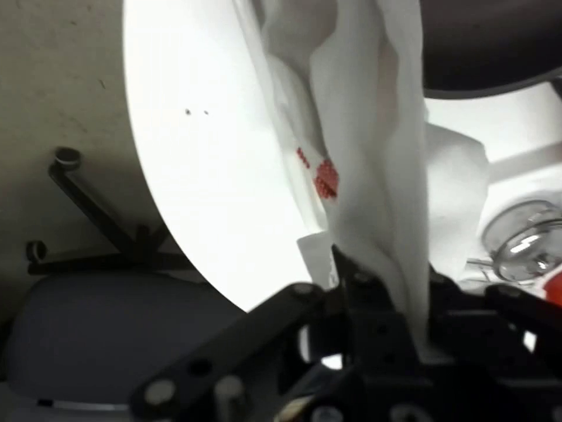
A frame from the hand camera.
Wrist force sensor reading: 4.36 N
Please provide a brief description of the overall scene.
A black gripper is positioned at a white cloth with a red pattern, above a white surface with a curved edge. A dark rounded pan-like object, a clear glass object and part of something red are visible towards the right. A dark office chair stands on the floor at the lower left.
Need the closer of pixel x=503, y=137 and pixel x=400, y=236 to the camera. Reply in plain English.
Comparing how far pixel x=503, y=137 and pixel x=400, y=236 are from the camera, the nearer is pixel x=400, y=236.
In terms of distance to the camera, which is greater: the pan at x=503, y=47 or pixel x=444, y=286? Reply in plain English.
Of the pair the pan at x=503, y=47 and pixel x=444, y=286, the one farther out is the pan at x=503, y=47.
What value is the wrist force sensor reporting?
The wrist force sensor is reporting 4.36 N.
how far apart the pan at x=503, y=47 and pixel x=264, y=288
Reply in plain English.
From the pan at x=503, y=47 to pixel x=264, y=288 it is 340 mm.
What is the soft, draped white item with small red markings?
A white cloth
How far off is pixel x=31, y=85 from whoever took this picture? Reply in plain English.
By my estimate, pixel x=31, y=85 is 1059 mm from the camera.
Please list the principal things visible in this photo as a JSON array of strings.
["white cloth with red pattern", "white surface with a curved edge", "dark rounded pan-like object", "clear glass object", "red object at the right edge", "dark office chair", "floor", "black gripper"]
